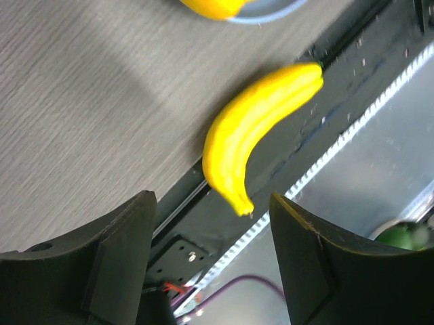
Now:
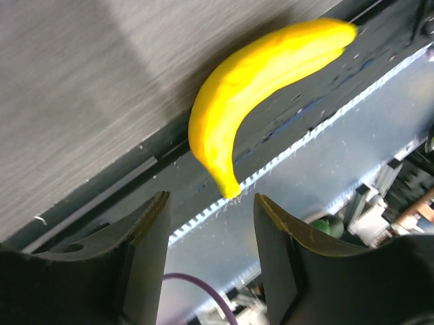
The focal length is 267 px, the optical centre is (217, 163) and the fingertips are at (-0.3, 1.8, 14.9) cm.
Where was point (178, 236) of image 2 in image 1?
[241, 246]
